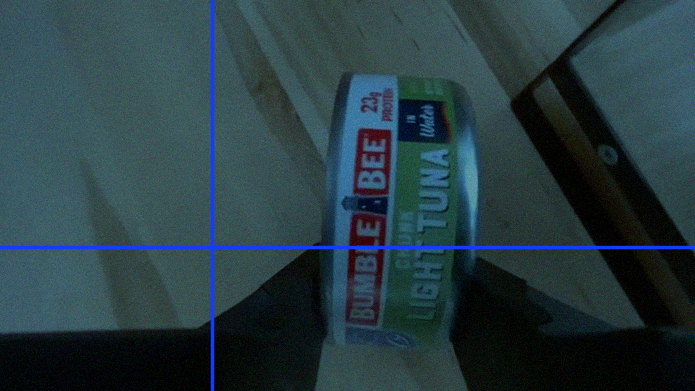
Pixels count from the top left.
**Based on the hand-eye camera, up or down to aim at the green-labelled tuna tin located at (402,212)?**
up

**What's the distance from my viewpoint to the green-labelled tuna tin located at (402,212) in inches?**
3.0

